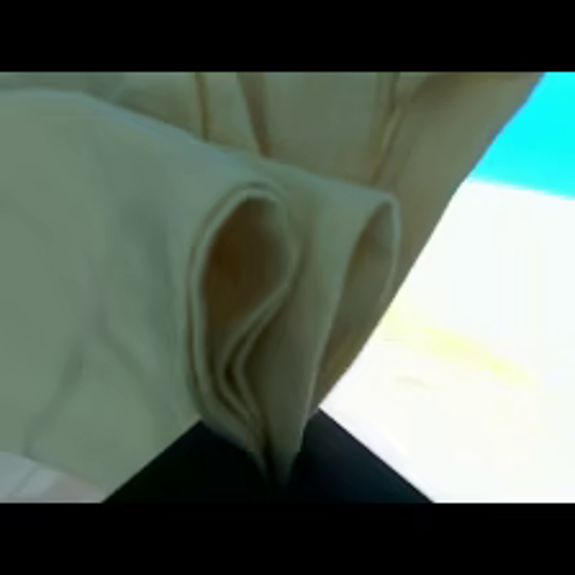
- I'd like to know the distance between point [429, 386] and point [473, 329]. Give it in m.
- 0.030m
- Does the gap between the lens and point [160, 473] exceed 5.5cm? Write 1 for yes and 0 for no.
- 1
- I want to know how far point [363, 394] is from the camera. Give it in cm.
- 25.9cm
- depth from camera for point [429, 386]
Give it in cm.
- 24.3cm
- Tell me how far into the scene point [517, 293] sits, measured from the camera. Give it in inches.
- 8.8in
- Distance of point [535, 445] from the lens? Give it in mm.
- 227mm
